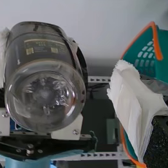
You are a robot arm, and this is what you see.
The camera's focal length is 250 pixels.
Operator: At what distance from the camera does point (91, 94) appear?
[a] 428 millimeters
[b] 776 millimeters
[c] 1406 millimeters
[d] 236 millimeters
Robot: [c]
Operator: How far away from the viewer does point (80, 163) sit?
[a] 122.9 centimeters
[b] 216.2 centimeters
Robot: [a]
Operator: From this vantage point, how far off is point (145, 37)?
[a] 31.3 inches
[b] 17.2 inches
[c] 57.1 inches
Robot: [a]
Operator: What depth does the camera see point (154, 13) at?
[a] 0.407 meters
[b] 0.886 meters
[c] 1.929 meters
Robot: [b]
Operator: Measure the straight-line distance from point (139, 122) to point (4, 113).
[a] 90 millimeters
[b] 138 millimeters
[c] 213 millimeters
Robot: [c]
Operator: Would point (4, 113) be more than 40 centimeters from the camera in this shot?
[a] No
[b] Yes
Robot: [a]
